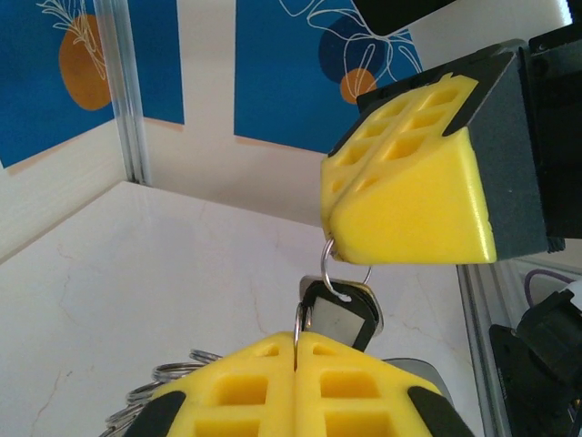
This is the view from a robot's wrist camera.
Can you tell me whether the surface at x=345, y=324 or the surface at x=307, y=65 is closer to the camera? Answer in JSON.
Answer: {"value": "surface at x=345, y=324"}
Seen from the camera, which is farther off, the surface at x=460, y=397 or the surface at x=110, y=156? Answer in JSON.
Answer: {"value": "surface at x=110, y=156"}
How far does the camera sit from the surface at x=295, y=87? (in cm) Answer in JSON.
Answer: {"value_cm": 64.5}
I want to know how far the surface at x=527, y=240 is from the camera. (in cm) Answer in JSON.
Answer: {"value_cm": 9.9}
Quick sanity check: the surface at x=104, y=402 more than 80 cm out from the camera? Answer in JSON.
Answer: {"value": false}
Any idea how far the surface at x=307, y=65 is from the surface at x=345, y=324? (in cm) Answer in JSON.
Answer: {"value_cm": 59.5}
